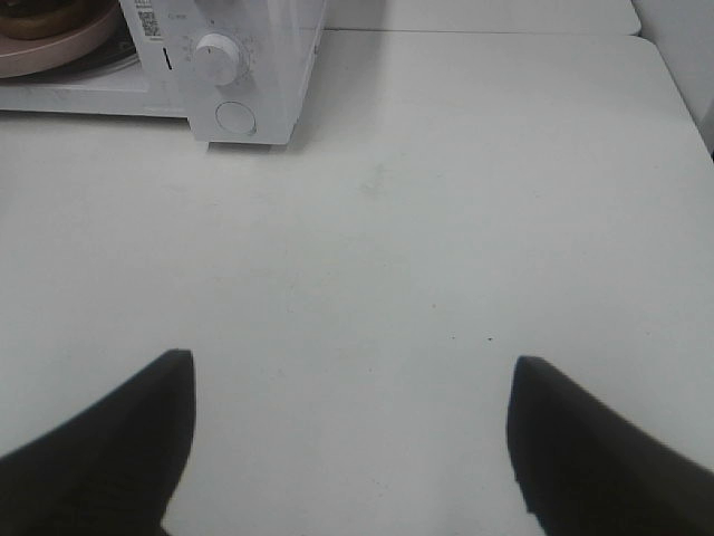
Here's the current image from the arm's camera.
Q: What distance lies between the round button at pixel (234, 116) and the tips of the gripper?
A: The round button at pixel (234, 116) is 17 in away.
